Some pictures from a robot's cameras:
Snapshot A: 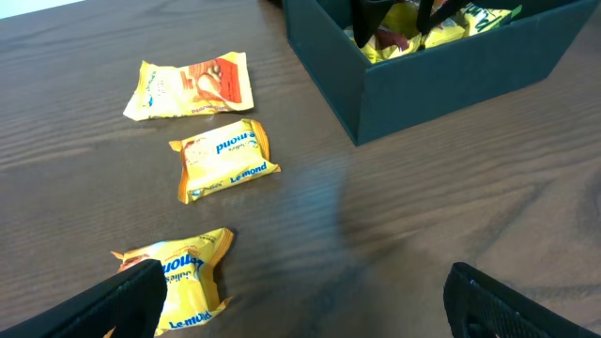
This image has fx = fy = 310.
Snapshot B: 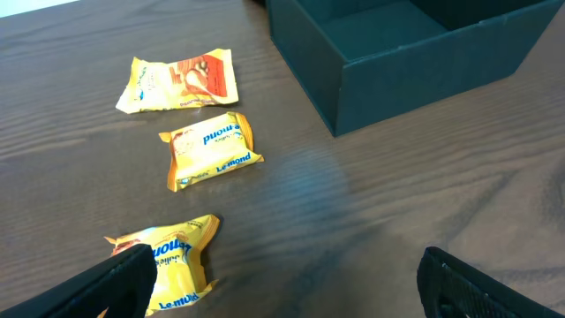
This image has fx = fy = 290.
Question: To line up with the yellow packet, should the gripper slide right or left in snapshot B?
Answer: left

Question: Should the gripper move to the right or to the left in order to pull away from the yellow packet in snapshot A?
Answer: right

